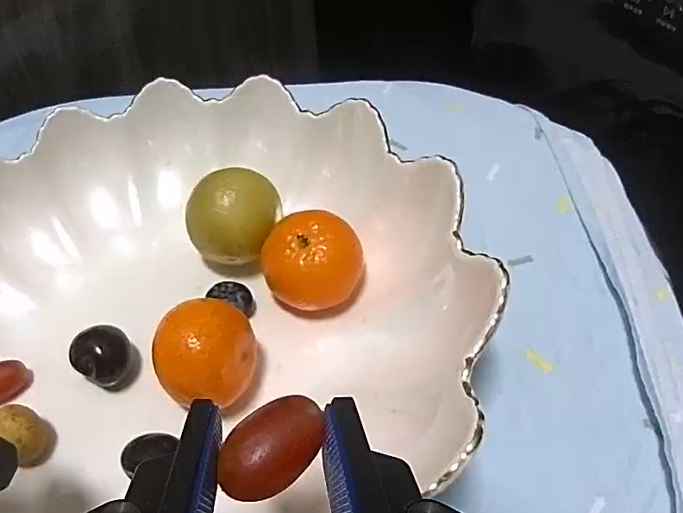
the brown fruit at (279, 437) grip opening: 0.7 inches.
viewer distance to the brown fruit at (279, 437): 4.3 inches.
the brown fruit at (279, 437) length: 1.1 inches.
